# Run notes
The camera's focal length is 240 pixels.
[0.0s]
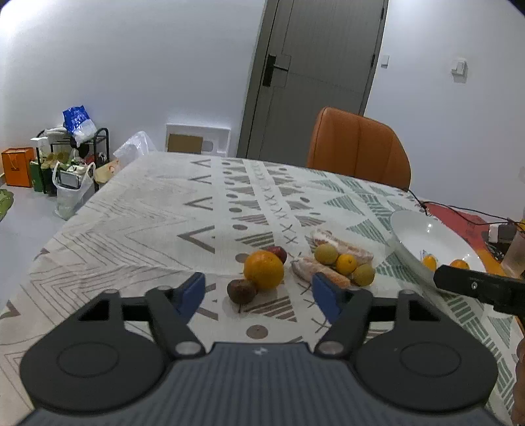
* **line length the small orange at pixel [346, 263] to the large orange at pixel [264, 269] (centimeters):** 10.6
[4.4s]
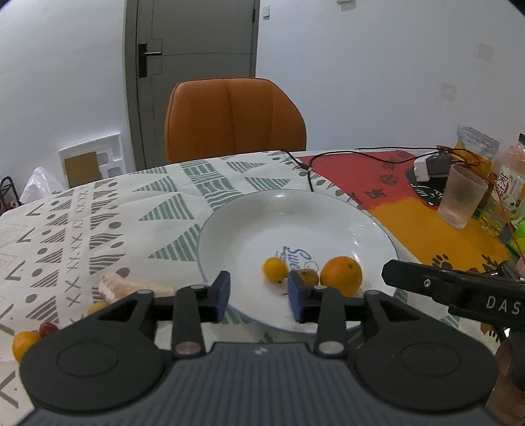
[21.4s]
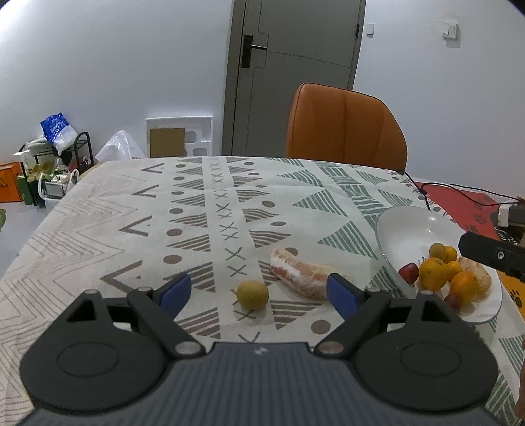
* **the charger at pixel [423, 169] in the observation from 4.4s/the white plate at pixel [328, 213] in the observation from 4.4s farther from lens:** charger
